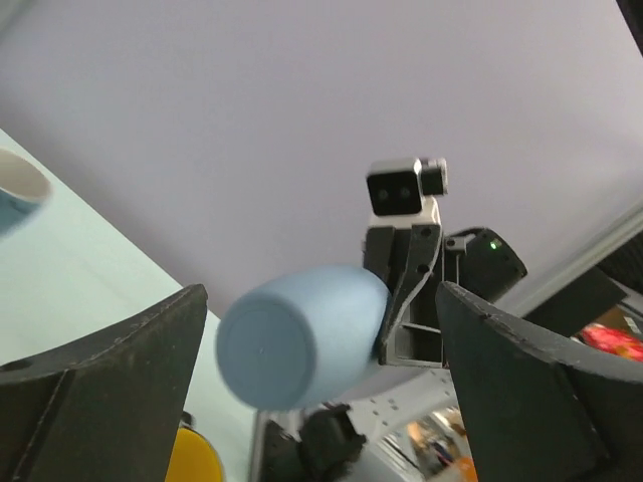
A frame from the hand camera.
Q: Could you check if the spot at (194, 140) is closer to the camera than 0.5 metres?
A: No
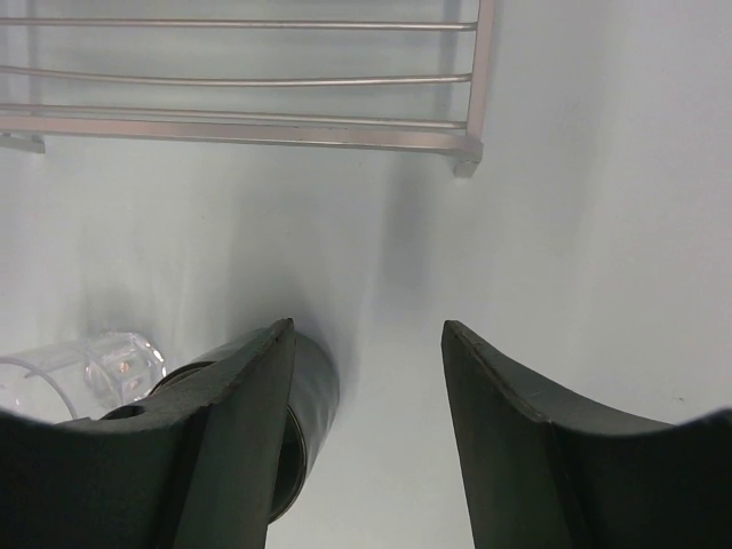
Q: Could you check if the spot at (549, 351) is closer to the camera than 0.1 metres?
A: No
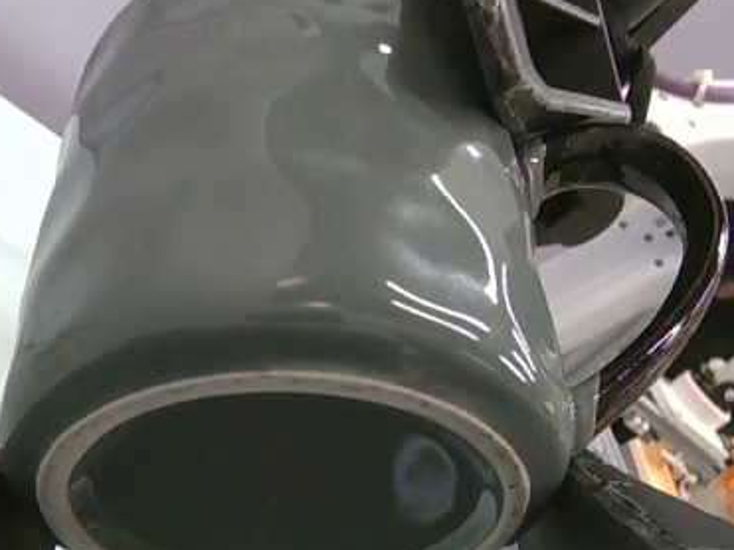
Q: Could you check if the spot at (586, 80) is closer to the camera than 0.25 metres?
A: Yes
